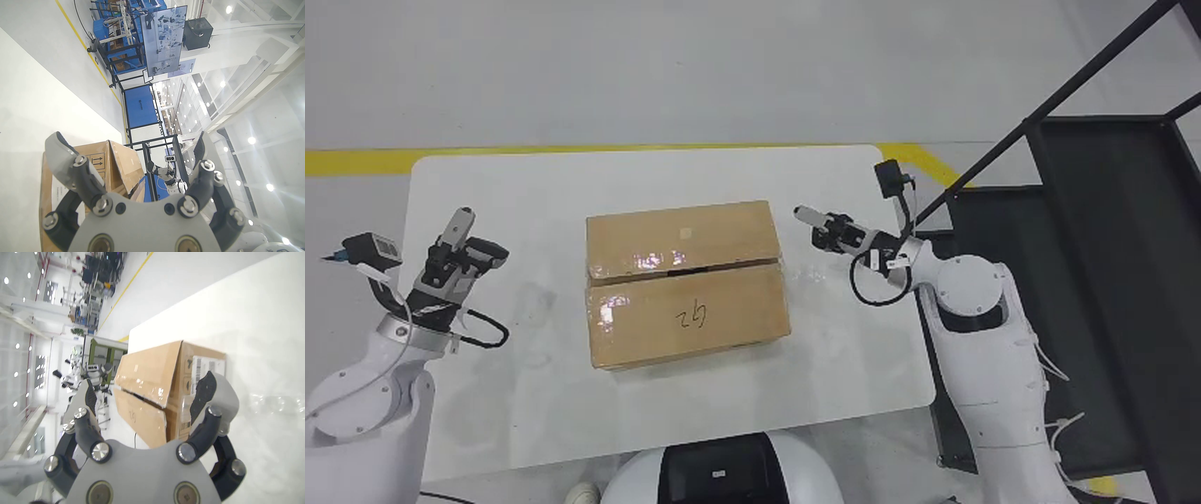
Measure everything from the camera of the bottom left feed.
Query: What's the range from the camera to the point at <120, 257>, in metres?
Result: 3.235
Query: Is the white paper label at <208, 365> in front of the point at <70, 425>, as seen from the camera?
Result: No
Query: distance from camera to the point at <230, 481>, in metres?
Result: 0.050
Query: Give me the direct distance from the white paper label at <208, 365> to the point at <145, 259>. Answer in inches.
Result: 119.3
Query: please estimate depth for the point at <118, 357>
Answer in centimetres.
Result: 212.0
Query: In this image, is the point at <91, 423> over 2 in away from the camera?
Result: Yes
